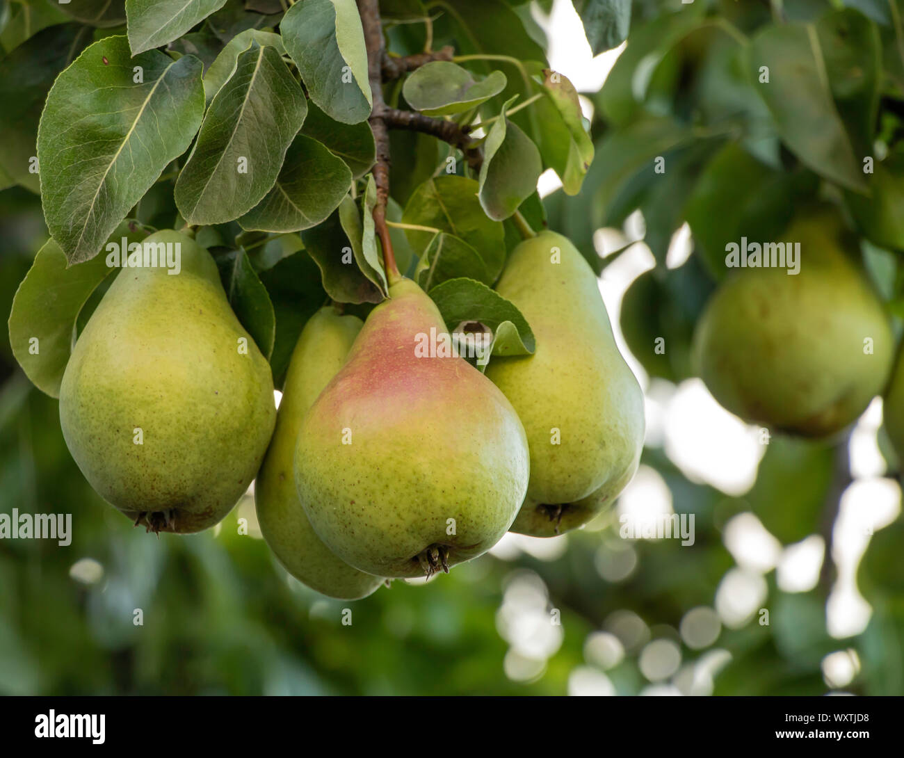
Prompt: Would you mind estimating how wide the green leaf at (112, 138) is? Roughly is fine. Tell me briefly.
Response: Around 4 centimeters, I'd say.

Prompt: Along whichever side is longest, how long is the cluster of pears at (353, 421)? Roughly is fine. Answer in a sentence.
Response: That's around 19 centimeters.

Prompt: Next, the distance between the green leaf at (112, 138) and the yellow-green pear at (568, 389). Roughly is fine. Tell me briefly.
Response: Roughly 17 centimeters in a straight line.

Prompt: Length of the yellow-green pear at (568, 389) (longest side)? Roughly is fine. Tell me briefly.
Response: 10 centimeters.

